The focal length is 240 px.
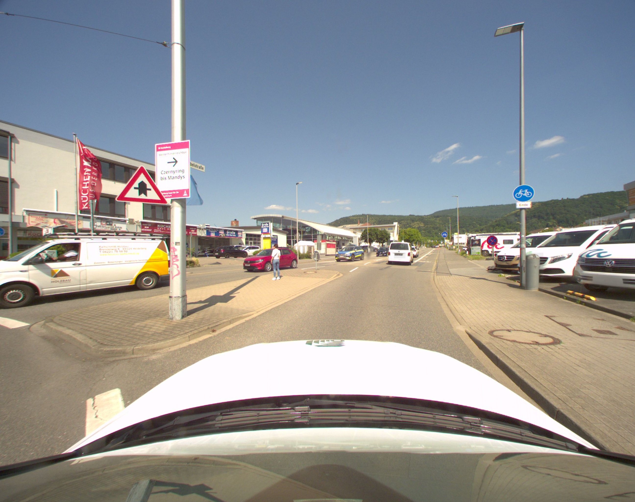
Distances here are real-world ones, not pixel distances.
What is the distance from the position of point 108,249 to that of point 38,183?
20.6m

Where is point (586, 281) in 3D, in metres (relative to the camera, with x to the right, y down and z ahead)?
(6.86, 0.82, 6.16)

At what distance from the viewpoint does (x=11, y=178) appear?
18.5m

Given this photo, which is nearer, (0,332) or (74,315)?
(0,332)

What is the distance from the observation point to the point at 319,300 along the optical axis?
7027mm

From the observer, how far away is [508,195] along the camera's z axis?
27.8 feet

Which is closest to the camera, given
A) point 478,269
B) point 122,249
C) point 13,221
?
point 122,249

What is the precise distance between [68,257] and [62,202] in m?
20.3

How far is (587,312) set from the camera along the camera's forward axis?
5058mm

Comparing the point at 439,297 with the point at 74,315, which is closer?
the point at 74,315

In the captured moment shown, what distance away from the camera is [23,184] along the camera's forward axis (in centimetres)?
1898

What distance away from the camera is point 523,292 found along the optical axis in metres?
7.40

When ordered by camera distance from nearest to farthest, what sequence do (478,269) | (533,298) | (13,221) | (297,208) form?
(533,298) < (478,269) < (13,221) < (297,208)

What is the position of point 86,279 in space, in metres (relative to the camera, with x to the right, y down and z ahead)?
(-7.54, 0.95, 7.61)

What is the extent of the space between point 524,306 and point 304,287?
21.3 feet

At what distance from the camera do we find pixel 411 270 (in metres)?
15.6

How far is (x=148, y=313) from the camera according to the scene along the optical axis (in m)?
5.22

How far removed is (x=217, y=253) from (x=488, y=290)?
2558 cm

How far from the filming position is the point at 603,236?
6.67m

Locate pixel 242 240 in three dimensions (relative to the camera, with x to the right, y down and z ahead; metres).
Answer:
(-12.99, -1.44, 38.66)

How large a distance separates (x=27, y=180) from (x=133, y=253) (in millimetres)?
20721

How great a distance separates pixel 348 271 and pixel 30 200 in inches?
1032

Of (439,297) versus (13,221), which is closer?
(439,297)
